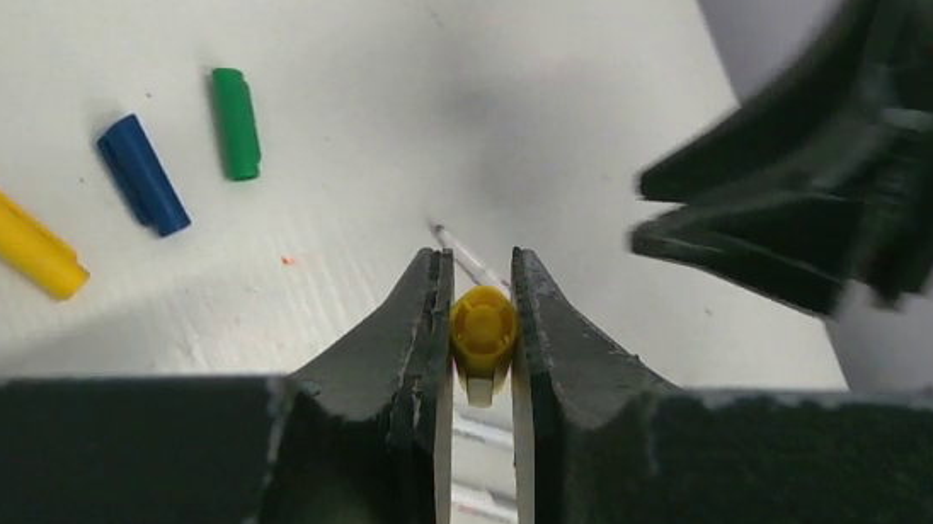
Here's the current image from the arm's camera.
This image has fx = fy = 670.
I need the actual distance from the blue cap @ [128, 152] to the green cap @ [240, 152], not the on-screen one.
Somewhere around 39 millimeters.

wondering how long the blue cap @ [128, 152] is
About 39 millimeters, I think.

Find the true width of the blue cap @ [128, 152].
Probably around 15 millimeters.

Compute the depth of the blue cap @ [128, 152] in camera coordinates.
Roughly 216 millimeters from the viewpoint.

